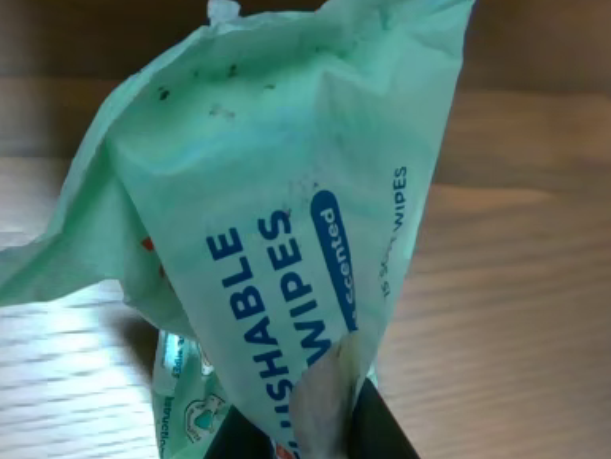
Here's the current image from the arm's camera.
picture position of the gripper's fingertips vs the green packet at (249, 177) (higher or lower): lower
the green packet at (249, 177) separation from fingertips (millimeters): 49
